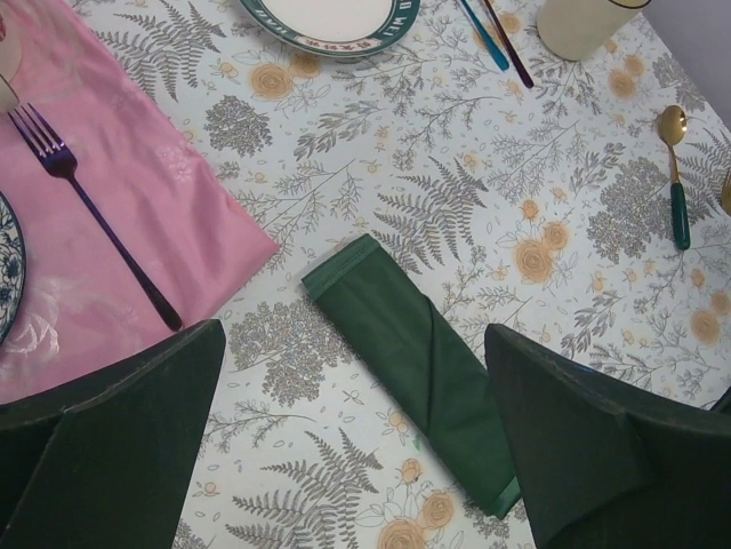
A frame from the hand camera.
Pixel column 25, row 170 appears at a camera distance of 351 mm.
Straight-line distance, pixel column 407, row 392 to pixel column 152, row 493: 288 mm.
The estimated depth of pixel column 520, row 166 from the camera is 477 mm.
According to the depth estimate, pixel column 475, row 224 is 446 mm from the camera.
